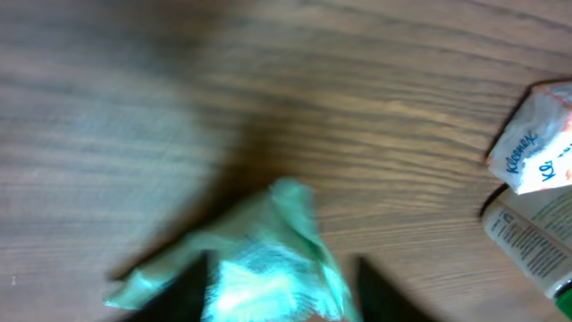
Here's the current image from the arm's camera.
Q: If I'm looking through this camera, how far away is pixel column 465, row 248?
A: Depth: 245 mm.
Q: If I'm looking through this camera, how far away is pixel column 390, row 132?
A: Depth: 136 mm.
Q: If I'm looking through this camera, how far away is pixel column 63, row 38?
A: Depth: 80 mm.
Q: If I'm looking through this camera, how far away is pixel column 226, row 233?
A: Depth: 132 mm.
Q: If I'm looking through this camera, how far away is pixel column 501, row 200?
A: Depth: 197 mm.
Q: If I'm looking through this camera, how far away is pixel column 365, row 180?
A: Depth: 154 mm.
